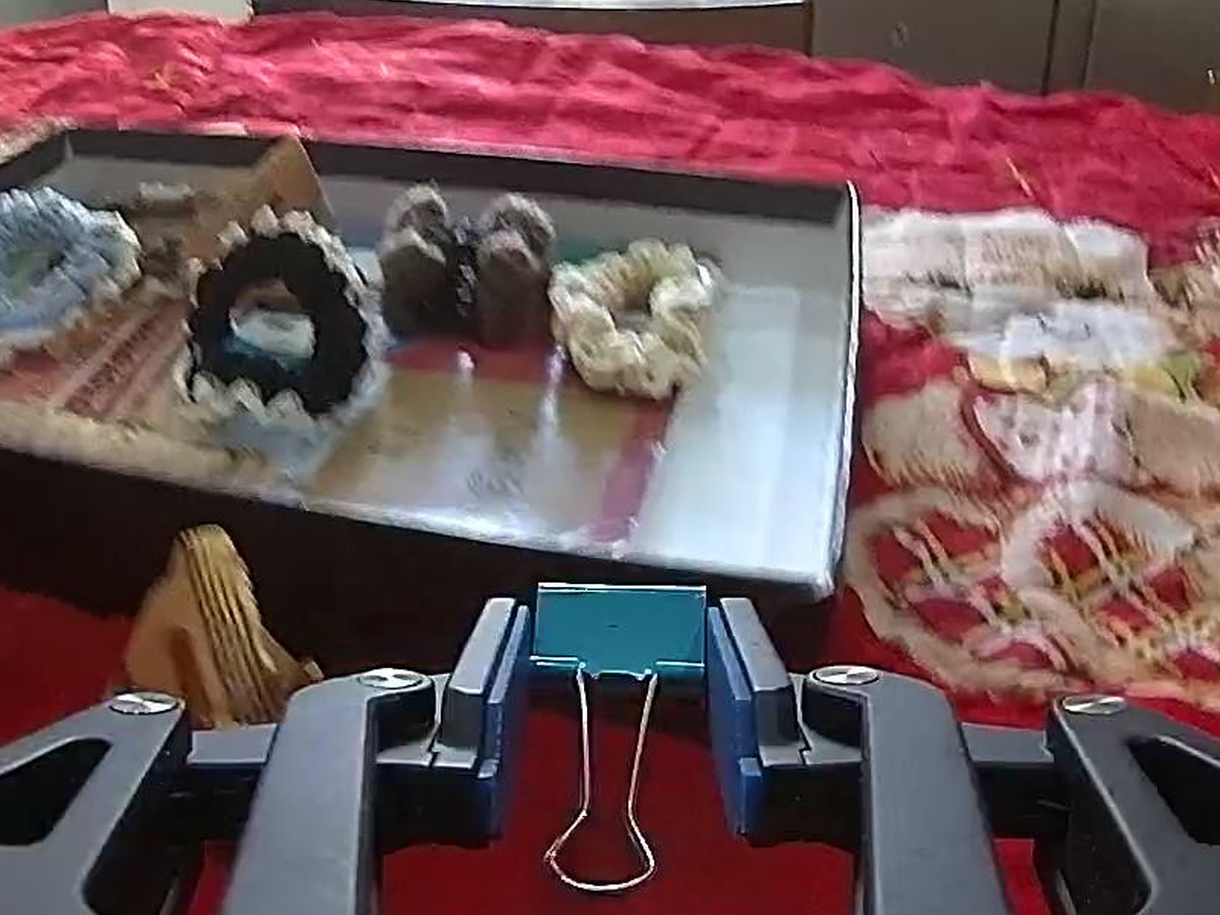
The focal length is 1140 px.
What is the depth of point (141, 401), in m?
0.31
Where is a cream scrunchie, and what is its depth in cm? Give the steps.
Location: (682, 304)
Endpoints: (552, 305), (709, 327)
Size in pixels = √((709 - 552)² + (327 - 305)²) = 159 px
Actual size ≈ 4.5 cm
Depth = focal length · actual size / size in pixels = 1140 · 4.5 / 159 = 32.3 cm
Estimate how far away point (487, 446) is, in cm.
29.6
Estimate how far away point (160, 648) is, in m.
0.18
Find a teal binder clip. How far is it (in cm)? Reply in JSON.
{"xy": [597, 633], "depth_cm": 13.3}
